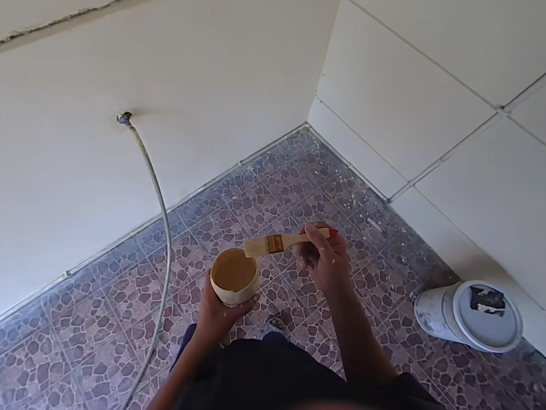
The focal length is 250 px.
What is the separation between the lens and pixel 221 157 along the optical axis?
5.689ft

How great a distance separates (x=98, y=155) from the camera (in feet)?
4.576

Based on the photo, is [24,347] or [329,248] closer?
[329,248]

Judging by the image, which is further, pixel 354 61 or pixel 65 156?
pixel 354 61

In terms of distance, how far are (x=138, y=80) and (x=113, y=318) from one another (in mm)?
1355

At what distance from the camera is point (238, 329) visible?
4.705 feet

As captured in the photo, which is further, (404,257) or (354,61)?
(404,257)

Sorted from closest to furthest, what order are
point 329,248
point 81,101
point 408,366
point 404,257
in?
point 329,248
point 81,101
point 408,366
point 404,257

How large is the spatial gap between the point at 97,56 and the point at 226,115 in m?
0.712

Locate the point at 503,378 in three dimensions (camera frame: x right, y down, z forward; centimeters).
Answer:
(132.2, 99.4, 142.5)

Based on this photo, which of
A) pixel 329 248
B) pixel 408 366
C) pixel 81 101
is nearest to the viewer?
pixel 329 248

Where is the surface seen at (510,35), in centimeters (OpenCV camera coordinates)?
(87.2, -62.2, 91.2)

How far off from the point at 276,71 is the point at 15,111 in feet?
4.324

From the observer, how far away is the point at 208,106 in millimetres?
1565

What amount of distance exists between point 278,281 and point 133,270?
0.894m

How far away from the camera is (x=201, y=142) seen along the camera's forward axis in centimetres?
163.0

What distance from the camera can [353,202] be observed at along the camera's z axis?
5.725 ft

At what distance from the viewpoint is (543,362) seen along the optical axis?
1.464 metres

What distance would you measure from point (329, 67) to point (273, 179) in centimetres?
79.6

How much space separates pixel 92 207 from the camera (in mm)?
1453

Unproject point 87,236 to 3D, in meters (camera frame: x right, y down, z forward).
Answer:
(-1.105, 0.190, 1.483)

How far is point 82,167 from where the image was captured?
1370mm

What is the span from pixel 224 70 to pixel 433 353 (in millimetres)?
2071
